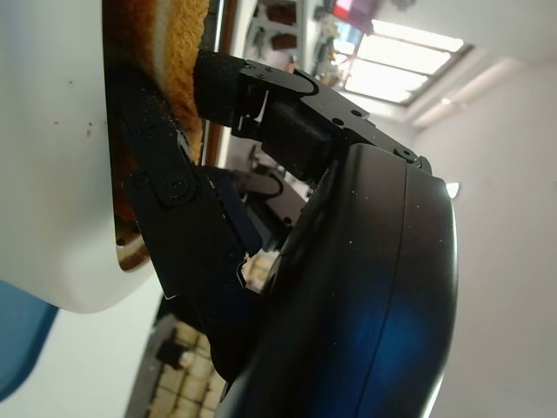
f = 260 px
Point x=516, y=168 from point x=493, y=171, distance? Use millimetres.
The distance is about 232 millimetres.
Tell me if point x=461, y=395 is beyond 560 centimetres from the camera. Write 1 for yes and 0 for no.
0
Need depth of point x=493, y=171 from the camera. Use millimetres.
Roughly 2876 millimetres.
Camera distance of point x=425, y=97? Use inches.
About 163.0 inches.
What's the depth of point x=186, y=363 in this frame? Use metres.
It's about 2.542 metres away.
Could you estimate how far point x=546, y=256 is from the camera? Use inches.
It's about 83.9 inches away.
